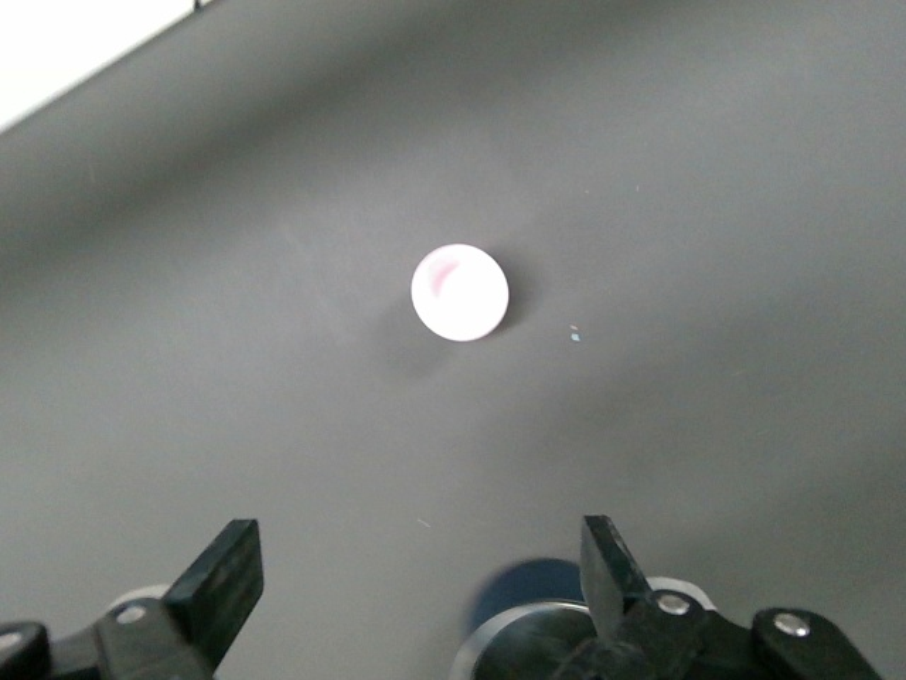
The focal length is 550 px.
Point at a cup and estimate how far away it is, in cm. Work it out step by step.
Position in the image: (459, 293)
Opposite edges: (425, 257), (496, 328)
Size in the image = √((496 - 425)² + (328 - 257)²) = 100 px
True size ≈ 8.7 cm
Distance = focal length · true size / size in the image = 550 · 8.7 / 100 = 47.9 cm
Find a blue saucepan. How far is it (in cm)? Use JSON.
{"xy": [515, 590], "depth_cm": 51.9}
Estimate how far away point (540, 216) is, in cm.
51.6
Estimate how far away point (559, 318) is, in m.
0.528
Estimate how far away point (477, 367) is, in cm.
53.4
